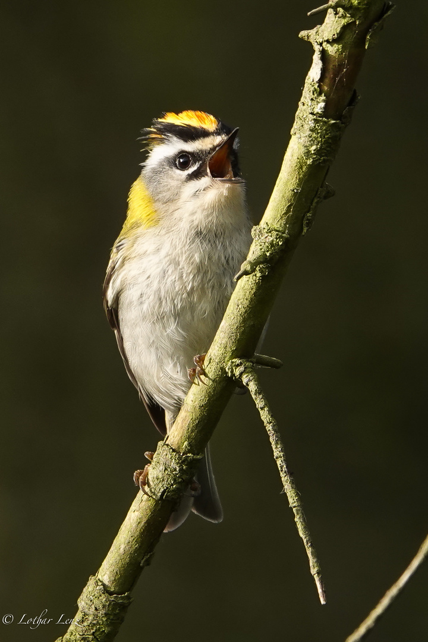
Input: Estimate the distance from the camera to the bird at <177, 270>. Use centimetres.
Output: Approx. 21.7 cm.
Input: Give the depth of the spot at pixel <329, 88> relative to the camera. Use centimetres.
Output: Approx. 15.4 cm.
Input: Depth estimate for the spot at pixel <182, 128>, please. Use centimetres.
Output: Approx. 23.2 cm.
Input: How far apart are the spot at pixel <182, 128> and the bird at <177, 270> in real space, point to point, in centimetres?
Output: Approx. 3.6 cm.
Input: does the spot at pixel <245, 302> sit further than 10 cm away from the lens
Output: Yes.
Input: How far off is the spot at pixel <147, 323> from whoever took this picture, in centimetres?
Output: Approx. 22.7 cm.
